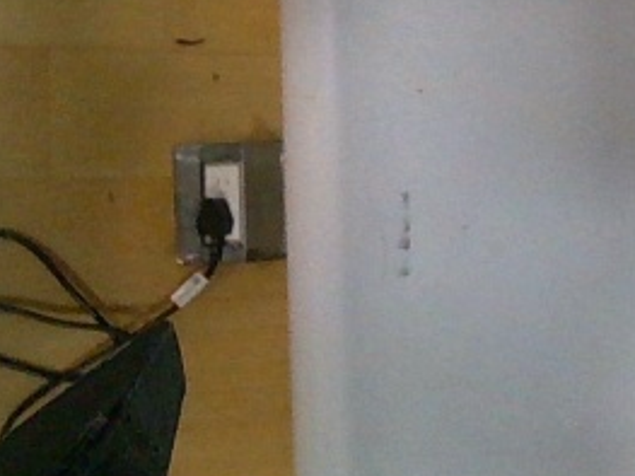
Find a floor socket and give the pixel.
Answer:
(228, 182)

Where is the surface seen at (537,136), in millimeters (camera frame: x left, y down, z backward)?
(-58, -26, -248)

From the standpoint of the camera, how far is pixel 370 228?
238mm

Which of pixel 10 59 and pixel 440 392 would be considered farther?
pixel 10 59

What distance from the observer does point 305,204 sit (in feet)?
0.779

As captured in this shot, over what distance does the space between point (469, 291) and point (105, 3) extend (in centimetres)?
81.0

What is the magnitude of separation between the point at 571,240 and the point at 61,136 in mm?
790

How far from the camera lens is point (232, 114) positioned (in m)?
1.008

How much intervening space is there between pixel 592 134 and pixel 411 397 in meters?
0.084

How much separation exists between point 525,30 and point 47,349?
799 mm

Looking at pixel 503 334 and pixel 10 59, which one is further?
pixel 10 59

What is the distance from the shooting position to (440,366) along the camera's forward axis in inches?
9.57

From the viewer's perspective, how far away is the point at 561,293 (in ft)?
0.821

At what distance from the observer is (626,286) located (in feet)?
0.836

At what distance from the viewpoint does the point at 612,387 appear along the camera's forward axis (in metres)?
0.255

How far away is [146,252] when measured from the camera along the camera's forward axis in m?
0.991

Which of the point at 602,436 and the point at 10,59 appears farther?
the point at 10,59

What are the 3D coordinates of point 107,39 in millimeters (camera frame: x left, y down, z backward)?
(204, -196, -977)
